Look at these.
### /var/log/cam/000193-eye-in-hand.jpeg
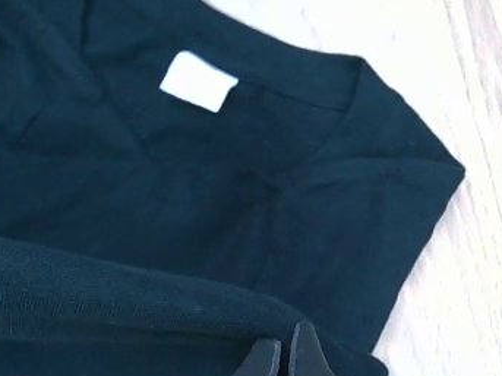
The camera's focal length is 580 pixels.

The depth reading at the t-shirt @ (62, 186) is 285 mm.
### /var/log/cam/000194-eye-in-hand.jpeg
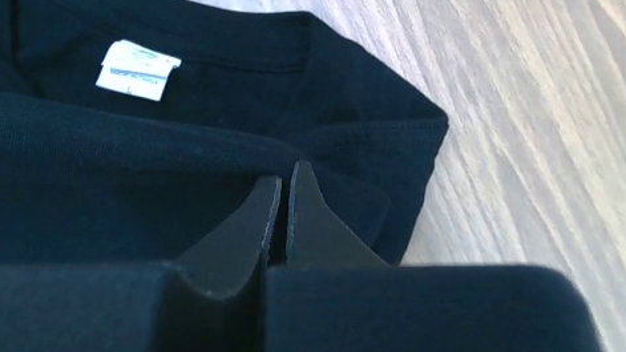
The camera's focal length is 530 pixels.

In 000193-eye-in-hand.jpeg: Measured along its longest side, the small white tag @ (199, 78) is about 33 mm.
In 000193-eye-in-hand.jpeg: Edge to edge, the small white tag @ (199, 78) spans 22 mm.
